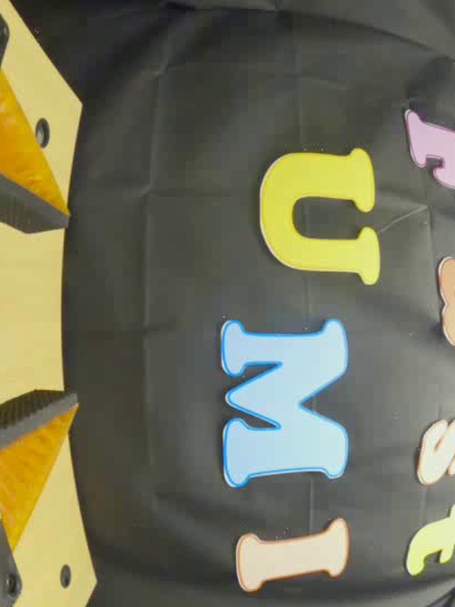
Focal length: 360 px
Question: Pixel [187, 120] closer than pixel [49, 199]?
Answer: No.

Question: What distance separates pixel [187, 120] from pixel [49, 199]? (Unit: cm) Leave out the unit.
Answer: 68.7

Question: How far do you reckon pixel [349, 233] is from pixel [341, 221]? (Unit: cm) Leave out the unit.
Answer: 3.0

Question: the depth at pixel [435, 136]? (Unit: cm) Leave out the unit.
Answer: 70.6

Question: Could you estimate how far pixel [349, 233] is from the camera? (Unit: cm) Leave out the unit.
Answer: 70.3

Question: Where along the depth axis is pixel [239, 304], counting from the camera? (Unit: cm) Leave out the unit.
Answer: 70.5

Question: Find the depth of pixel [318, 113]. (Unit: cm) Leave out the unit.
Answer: 71.2

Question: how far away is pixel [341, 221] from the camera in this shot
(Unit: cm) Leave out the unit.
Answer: 70.2

